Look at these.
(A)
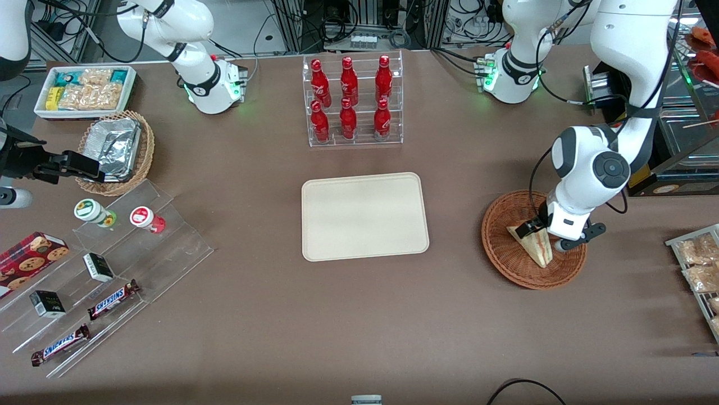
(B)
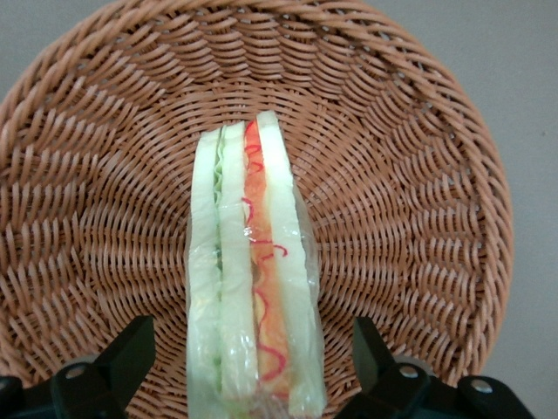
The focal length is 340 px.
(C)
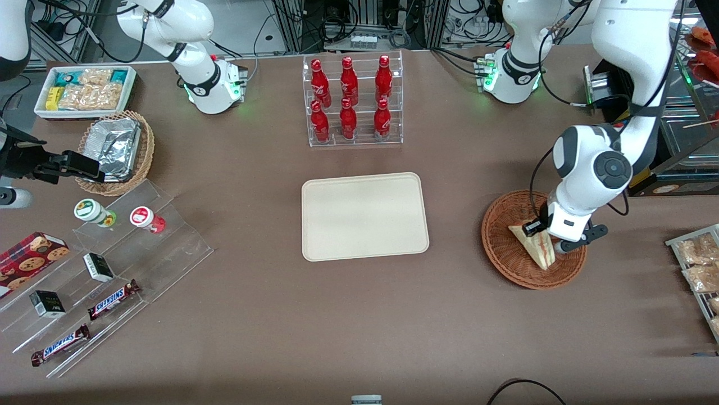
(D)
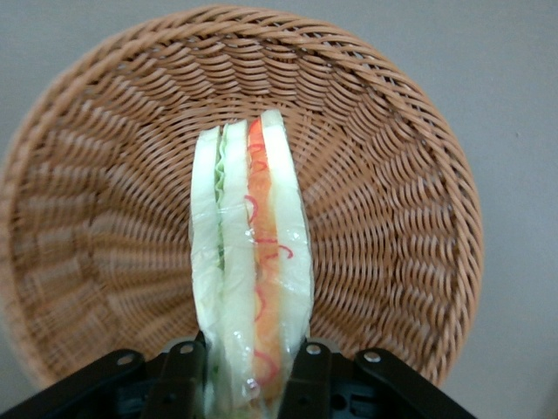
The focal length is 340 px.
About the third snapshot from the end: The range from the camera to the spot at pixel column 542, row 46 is 8.7 inches.
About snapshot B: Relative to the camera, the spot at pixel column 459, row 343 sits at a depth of 7.6 inches.
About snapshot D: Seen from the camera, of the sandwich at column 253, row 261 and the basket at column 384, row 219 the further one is the basket.
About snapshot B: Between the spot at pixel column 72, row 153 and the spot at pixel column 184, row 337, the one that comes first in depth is the spot at pixel column 72, row 153.
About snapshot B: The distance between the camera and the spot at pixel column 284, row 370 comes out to 4.6 inches.
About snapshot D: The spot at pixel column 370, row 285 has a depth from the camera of 9.6 inches.
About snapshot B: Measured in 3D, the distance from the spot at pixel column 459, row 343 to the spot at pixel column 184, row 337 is 6.8 inches.
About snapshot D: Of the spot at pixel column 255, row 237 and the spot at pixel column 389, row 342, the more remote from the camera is the spot at pixel column 389, row 342.
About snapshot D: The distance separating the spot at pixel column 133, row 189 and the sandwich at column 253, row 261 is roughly 5.2 inches.
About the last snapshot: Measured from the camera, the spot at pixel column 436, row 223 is 8.2 inches away.
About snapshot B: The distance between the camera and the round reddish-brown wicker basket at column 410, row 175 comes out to 8.2 inches.
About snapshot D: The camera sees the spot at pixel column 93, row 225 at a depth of 9.5 inches.
